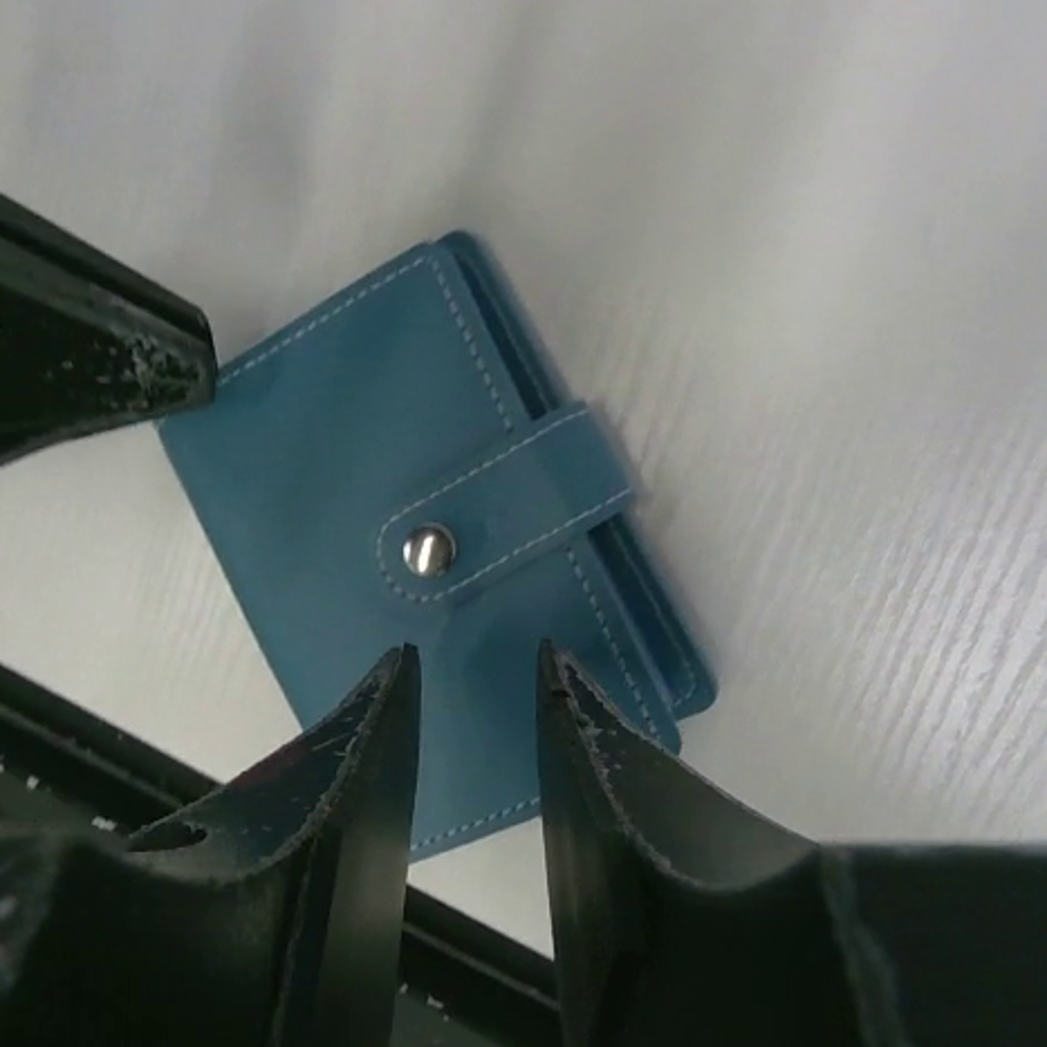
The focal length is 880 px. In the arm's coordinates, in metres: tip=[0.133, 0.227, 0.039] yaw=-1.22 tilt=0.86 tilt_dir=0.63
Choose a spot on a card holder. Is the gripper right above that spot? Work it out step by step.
Card holder: at (393, 471)
Spot straight below the gripper: (499, 651)
Offset right in the image ≈ -0.021 m
Offset up in the image ≈ 0.032 m
Image right, in the arm's axes = (cos(yaw), sin(yaw)) = (cos(-1.22), sin(-1.22)) = (0.344, -0.939)
Image up, in the arm's axes = (-sin(yaw), cos(yaw)) = (0.939, 0.344)
Move = offset right × image right + offset up × image up = -0.021 × (0.344, -0.939) + 0.032 × (0.939, 0.344) = (0.023, 0.031) m
Target = tip + move = (0.133, 0.227) + (0.023, 0.031) = (0.156, 0.258) m
Length of the move = √(0.023² + 0.031²) = 0.039 m
Lined up (within 0.02 m)? 0.039 ≥ 0.02, so no
